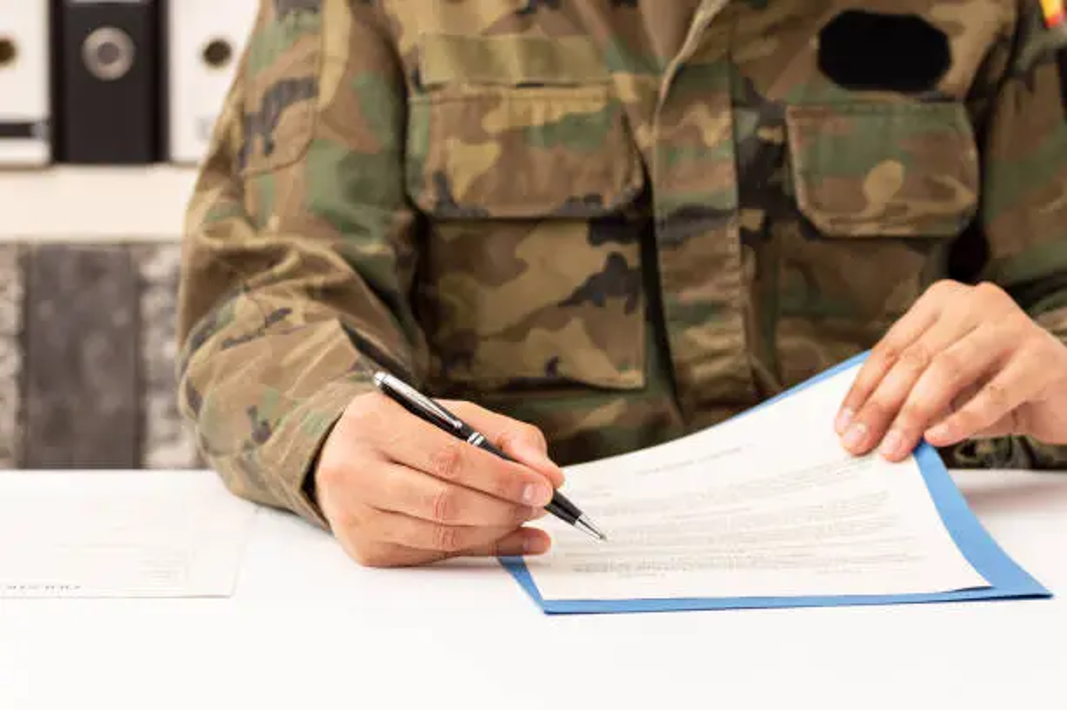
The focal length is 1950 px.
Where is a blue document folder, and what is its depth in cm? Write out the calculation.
Position in the image: (945, 505)
Opposite edges: (532, 593), (992, 541)
Size in pixels = sqrt((992 - 532)^2 + (593 - 541)^2) = 463 px
Physical size: about 21.3 cm
Depth = focal length * physical size / size in pixels = 1950 * 21.3 / 463 = 89.7 cm
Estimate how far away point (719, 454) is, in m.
1.012
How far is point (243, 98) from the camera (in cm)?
123.3
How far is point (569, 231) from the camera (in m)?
1.207
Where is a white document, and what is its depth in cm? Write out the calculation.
Position in the image: (754, 515)
Opposite edges: (541, 525), (935, 508)
Size in pixels = sqrt((935 - 541)^2 + (525 - 508)^2) = 394 px
Physical size: about 18.8 cm
Depth = focal length * physical size / size in pixels = 1950 * 18.8 / 394 = 93.0 cm
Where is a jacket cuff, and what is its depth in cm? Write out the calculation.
Position in the image: (309, 445)
Opposite edges: (285, 505), (337, 381)
Size in pixels = sqrt((337 - 285)^2 + (505 - 381)^2) = 134 px
Physical size: about 6.7 cm
Depth = focal length * physical size / size in pixels = 1950 * 6.7 / 134 = 97.5 cm
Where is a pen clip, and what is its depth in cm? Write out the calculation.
Position in the image: (419, 400)
Opposite edges: (377, 374), (462, 426)
Size in pixels = sqrt((462 - 377)^2 + (426 - 374)^2) = 100 px
Physical size: about 4.6 cm
Depth = focal length * physical size / size in pixels = 1950 * 4.6 / 100 = 89.7 cm
